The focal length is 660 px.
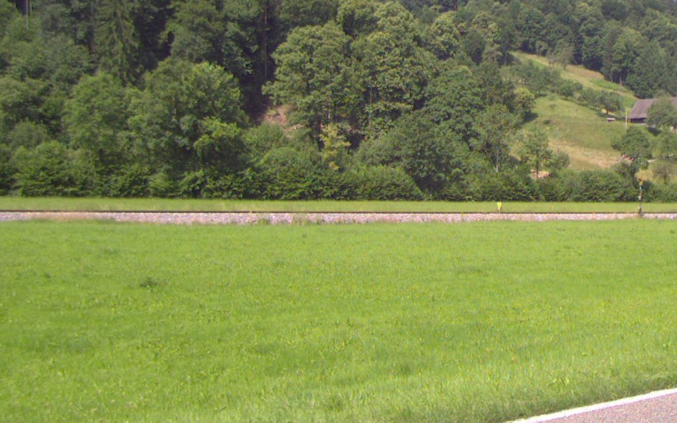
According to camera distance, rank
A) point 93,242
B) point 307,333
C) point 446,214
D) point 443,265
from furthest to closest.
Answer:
point 446,214, point 93,242, point 443,265, point 307,333

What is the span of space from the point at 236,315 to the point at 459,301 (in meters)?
6.42

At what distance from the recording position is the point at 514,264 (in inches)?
1059

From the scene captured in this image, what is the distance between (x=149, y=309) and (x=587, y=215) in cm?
5698

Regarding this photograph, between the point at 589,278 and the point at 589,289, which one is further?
the point at 589,278

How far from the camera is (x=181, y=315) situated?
16729 mm

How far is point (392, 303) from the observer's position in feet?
61.8

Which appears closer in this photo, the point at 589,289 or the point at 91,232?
the point at 589,289

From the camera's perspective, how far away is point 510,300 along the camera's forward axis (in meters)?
19.2

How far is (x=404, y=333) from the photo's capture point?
14.7 metres

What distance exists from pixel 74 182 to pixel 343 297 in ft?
234

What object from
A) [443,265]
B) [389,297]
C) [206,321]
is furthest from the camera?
[443,265]

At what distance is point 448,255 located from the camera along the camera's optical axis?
2898cm

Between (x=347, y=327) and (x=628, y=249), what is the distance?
22.2 m

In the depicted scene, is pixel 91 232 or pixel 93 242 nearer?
pixel 93 242

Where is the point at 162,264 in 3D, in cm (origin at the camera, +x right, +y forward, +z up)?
(-615, 2450, -184)

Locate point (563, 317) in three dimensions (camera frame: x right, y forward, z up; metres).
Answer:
(5.84, 16.43, -2.65)

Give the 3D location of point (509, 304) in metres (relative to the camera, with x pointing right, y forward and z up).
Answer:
(4.94, 18.48, -2.57)

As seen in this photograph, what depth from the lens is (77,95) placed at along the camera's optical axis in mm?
84486

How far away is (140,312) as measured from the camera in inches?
681

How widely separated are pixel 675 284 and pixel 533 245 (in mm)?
11659

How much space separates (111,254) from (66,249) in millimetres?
2672

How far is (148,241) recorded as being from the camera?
32491 millimetres
